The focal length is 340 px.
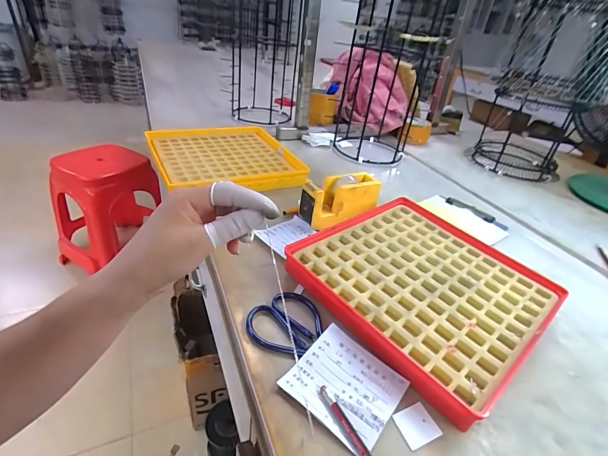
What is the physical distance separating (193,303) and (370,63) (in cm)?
86.3

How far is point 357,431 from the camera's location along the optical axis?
0.939 feet

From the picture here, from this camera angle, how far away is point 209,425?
32.75 inches

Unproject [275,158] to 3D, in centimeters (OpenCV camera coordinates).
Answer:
(-6.1, -14.6, 70.7)

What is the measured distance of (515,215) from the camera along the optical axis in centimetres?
67.4

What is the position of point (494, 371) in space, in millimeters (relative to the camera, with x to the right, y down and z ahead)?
(190, 142, 332)

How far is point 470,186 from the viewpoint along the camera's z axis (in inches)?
31.11

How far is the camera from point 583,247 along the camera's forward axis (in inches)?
22.90

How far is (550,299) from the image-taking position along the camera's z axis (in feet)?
1.41

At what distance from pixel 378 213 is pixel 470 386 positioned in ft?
0.94

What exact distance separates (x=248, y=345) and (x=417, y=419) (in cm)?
17.5

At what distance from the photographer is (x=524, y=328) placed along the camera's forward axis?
1.262 ft

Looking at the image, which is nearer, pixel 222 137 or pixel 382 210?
pixel 382 210

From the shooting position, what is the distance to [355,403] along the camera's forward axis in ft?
1.00

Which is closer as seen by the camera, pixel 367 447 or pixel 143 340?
pixel 367 447

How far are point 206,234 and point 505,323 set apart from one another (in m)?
0.35

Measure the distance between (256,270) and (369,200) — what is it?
22.7 cm

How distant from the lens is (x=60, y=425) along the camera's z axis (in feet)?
2.45

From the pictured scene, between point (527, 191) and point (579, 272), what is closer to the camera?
point (579, 272)

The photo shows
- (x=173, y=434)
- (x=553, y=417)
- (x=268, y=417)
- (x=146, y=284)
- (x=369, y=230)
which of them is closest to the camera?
(x=146, y=284)

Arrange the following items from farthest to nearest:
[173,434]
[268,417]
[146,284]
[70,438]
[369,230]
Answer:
1. [173,434]
2. [70,438]
3. [369,230]
4. [268,417]
5. [146,284]

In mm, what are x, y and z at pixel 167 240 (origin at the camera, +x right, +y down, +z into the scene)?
(-99, 9, 243)

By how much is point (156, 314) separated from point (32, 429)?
13.58 inches
